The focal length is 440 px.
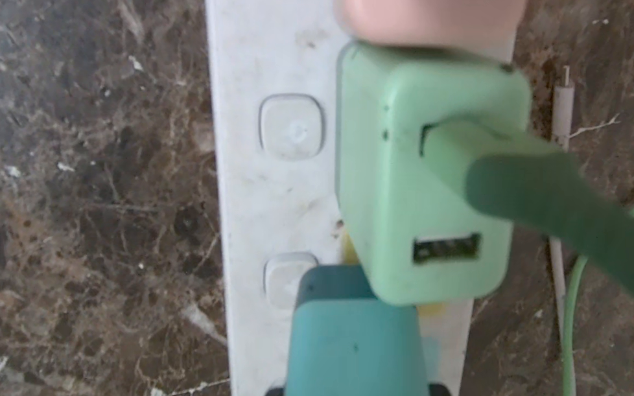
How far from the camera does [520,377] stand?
200 millimetres

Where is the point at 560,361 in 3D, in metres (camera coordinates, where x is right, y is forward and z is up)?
(0.115, 0.200, -0.071)

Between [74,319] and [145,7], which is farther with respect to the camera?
[74,319]

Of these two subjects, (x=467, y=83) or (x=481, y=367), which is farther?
(x=481, y=367)

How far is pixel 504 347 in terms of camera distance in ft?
0.628

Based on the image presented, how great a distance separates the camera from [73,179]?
0.451 ft

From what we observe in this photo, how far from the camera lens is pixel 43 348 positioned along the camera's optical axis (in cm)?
16.0

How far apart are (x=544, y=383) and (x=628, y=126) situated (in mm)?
119

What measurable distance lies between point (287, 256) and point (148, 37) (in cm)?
6.9

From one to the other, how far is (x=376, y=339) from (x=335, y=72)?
0.057 meters

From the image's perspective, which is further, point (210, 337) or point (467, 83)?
point (210, 337)

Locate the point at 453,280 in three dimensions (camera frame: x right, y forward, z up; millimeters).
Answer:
(25, 76, -13)

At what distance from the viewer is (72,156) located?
0.135 metres

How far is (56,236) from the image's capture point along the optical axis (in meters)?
0.144

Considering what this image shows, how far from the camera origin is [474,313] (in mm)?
181

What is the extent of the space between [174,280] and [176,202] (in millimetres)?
27

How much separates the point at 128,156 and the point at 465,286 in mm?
106

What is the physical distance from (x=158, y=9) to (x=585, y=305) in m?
0.201

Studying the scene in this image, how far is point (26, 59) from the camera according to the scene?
0.123 m

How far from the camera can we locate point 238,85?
10.3 cm

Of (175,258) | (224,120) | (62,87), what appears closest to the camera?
(224,120)

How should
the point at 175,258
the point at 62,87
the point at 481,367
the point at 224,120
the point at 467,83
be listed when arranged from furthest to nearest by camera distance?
1. the point at 481,367
2. the point at 175,258
3. the point at 62,87
4. the point at 224,120
5. the point at 467,83

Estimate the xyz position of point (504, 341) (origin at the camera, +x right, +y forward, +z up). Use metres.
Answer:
(0.083, 0.190, -0.059)
